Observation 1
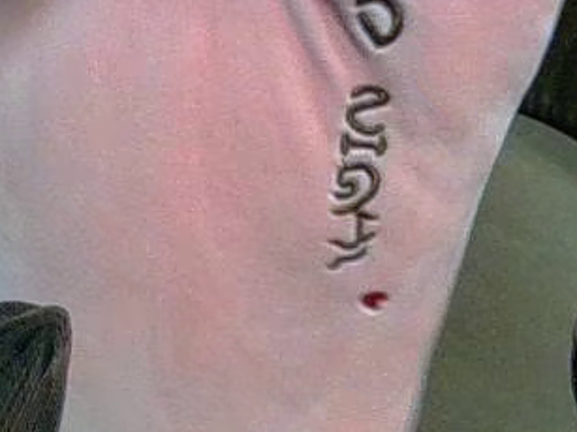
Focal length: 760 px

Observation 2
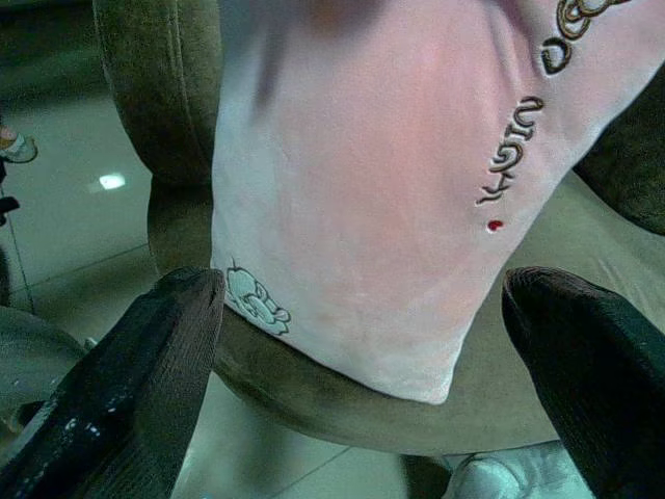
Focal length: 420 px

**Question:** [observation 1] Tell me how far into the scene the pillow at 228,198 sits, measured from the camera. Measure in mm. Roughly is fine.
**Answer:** Roughly 242 mm.

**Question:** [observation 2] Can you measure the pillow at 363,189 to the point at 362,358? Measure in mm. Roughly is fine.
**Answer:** Roughly 176 mm.

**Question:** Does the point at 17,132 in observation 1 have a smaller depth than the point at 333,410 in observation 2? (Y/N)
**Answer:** Y.

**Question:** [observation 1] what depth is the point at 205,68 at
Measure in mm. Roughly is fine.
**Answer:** Roughly 227 mm.

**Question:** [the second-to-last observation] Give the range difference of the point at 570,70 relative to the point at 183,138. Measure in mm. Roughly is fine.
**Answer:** Roughly 510 mm.

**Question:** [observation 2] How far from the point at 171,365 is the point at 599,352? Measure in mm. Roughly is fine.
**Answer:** Roughly 72 mm.

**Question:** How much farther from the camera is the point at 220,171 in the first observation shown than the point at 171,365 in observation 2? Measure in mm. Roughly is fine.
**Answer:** 167 mm.

